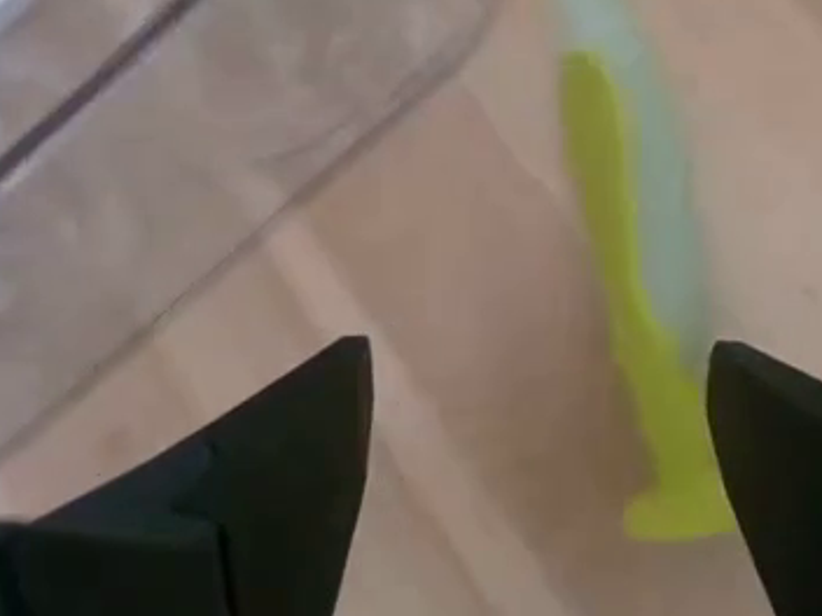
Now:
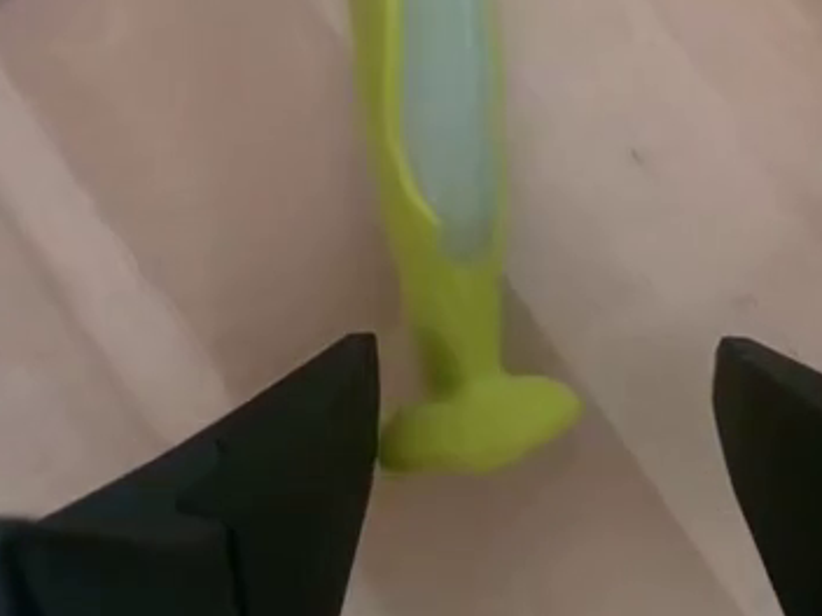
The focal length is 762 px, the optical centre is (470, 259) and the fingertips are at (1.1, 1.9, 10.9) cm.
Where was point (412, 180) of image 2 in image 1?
[647, 307]
